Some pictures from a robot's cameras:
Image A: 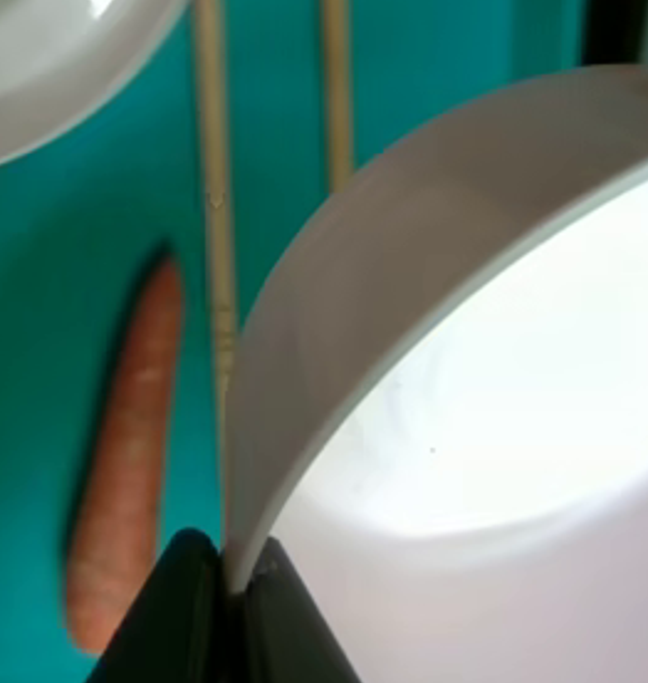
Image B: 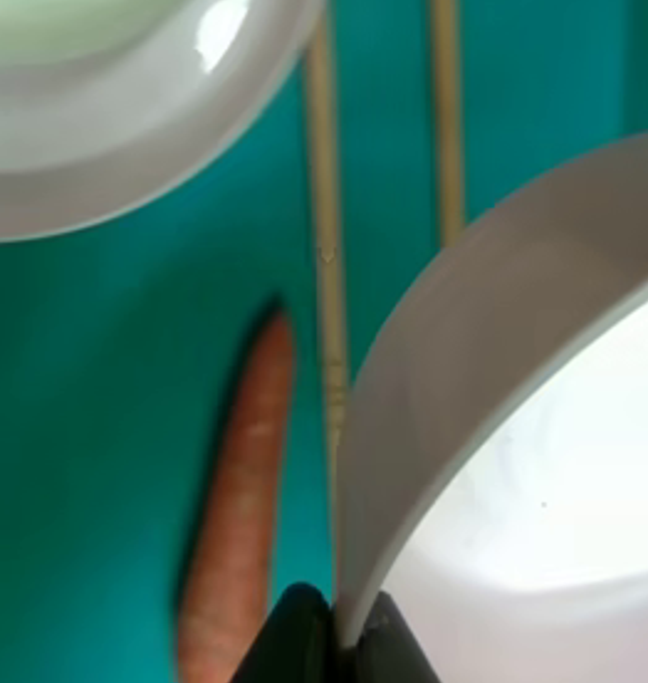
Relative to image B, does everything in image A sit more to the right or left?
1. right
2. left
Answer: 2
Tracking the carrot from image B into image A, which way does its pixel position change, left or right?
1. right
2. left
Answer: 2
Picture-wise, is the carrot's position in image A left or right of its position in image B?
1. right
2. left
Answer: 2
